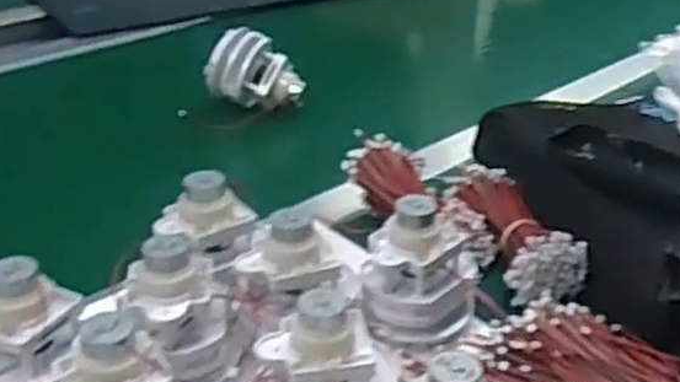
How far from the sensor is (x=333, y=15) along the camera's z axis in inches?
52.50

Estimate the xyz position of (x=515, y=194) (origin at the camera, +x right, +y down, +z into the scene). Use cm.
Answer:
(12.9, 0.3, 62.8)

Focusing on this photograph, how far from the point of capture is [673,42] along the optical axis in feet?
3.160

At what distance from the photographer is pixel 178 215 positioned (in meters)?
0.548

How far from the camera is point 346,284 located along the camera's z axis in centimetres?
51.5

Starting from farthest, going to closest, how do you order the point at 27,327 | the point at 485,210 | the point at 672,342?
the point at 485,210
the point at 672,342
the point at 27,327

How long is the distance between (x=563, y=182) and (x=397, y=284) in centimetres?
15.4

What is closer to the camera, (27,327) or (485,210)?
(27,327)

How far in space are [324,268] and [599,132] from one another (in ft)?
0.792

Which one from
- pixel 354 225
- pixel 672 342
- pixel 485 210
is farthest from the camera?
pixel 354 225

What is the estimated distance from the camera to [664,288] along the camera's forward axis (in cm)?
51.1

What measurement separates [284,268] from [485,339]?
135 millimetres

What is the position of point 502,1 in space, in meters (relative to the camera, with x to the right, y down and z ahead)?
(0.528, -0.617, 2.760)

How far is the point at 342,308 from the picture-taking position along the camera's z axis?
431 millimetres

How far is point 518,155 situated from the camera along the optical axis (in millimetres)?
633

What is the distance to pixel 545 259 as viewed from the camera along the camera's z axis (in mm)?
545

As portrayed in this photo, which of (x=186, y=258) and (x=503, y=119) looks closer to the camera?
(x=186, y=258)

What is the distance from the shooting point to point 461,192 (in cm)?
62.0

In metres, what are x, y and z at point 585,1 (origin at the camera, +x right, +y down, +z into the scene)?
(0.757, -0.583, 2.588)

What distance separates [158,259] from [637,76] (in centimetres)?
64.3

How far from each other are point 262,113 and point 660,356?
46.7cm

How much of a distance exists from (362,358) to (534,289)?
166 millimetres

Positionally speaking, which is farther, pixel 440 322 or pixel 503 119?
pixel 503 119
